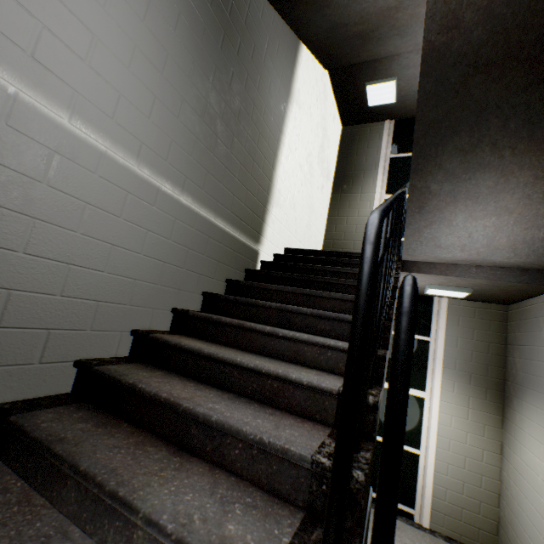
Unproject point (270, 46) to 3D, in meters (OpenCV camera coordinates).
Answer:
(-0.01, -2.46, 2.97)

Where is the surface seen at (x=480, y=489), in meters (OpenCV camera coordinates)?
(2.90, 3.02, 3.79)

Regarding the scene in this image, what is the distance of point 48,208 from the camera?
1.29 m

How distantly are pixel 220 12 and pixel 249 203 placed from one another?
155 centimetres

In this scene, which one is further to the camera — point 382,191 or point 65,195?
point 382,191

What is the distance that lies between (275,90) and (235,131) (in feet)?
3.56

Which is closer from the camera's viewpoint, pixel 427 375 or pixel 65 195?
pixel 65 195

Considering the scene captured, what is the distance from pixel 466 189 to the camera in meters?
2.36

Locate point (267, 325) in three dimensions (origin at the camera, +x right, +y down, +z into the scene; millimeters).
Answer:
(-35, 403, 2064)

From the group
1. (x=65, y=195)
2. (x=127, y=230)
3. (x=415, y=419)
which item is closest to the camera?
(x=65, y=195)

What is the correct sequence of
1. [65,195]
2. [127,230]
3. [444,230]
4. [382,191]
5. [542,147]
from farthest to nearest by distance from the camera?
1. [382,191]
2. [444,230]
3. [542,147]
4. [127,230]
5. [65,195]

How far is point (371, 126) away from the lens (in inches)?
224

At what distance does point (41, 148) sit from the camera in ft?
4.09

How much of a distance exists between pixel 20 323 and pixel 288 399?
128 cm

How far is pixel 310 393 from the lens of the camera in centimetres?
125

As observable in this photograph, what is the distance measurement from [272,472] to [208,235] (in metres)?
1.81

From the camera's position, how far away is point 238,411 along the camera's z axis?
3.80 feet

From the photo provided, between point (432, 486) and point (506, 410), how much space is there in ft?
5.05

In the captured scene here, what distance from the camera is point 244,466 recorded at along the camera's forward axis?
1.00 metres

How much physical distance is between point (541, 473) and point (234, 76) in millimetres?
4940

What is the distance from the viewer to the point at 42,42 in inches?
47.7

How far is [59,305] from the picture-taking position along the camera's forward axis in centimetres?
138

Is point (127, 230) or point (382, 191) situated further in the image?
point (382, 191)
